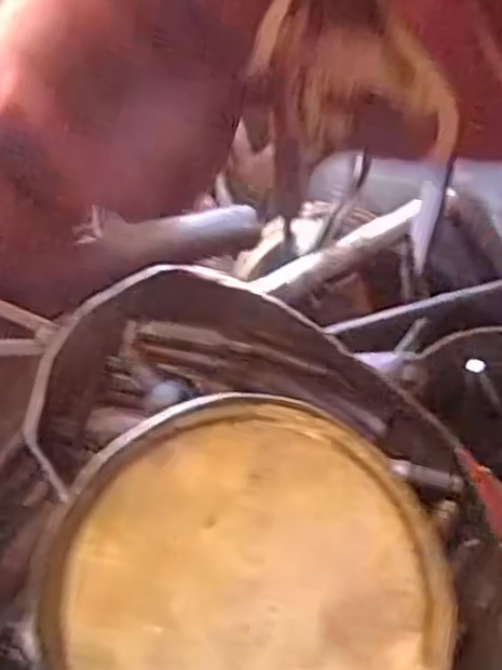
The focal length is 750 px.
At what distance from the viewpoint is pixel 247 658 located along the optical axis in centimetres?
35.2

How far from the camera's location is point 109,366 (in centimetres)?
42.9

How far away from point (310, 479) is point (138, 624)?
10.6cm

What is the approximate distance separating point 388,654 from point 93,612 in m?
0.139

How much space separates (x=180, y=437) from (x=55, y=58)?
19.6 centimetres

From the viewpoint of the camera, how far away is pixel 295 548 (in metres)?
0.364

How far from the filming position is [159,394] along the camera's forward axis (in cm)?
39.4

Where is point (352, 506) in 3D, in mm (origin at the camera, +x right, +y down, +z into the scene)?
(50, 83, 364)

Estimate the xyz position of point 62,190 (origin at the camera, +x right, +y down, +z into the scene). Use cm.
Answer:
(-6.3, -4.9, 25.6)

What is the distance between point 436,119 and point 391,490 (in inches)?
6.95

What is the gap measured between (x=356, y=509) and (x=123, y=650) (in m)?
0.128

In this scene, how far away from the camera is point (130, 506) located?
0.372 meters

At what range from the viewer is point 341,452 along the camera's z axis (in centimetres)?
37.0

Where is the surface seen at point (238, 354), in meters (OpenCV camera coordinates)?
(-0.006, 0.011, 0.410)

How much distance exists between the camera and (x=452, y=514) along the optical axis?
36.5 cm

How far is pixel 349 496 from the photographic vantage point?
0.365m

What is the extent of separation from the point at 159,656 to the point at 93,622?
0.115 feet

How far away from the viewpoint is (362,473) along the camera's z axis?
36.7 centimetres
